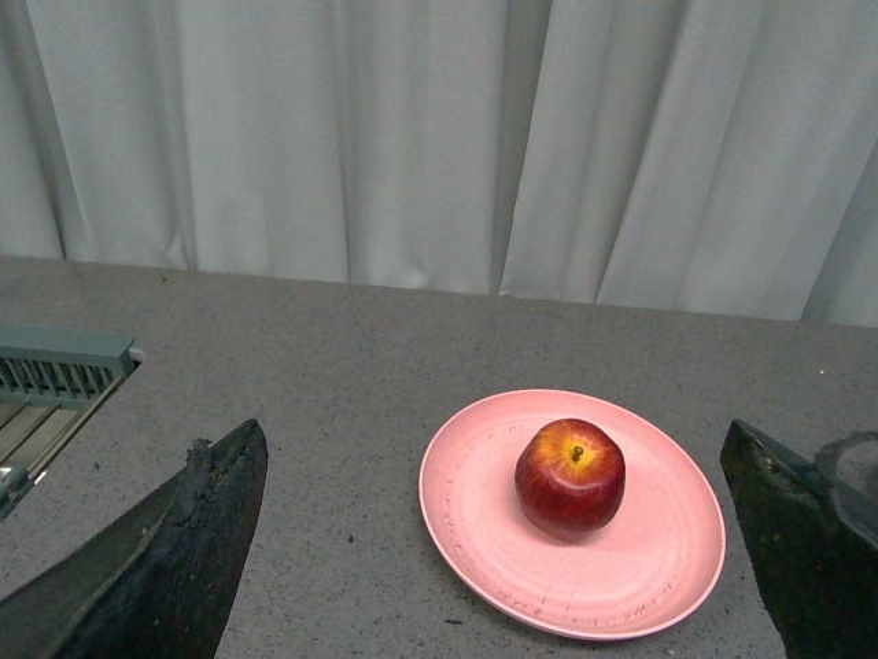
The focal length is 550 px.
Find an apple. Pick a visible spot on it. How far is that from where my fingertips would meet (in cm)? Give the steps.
Where the fingertips would meet: at (493, 437), depth ~ 10.2 cm
Apple: at (571, 466), depth ~ 37.8 cm
Ahead = object depth - fingertip depth = 37.8 - 10.2 = 27.6 cm
Right of the fingertips ~ 8.2 cm
Down from the fingertips ~ 7.0 cm
Distance = sqrt(ahead**2 + right**2 + down**2) = sqrt(27.6**2 + 8.2**2 + 7.0**2) = 29.6 cm
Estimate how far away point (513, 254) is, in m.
0.681
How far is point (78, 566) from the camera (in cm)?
6.4
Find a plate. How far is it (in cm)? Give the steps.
Pixel: (645, 570)
Edges: (430, 444), (713, 585)
Apparent span = sqrt((713 - 430)**2 + (585 - 444)**2) = 316 px
Actual span ~ 22.3 cm
Depth = focal length * actual span / apparent span = 550 * 22.3 / 316 = 38.8 cm
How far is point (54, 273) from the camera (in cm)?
72.6
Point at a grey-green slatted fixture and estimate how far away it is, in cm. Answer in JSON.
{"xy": [59, 374], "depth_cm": 60.5}
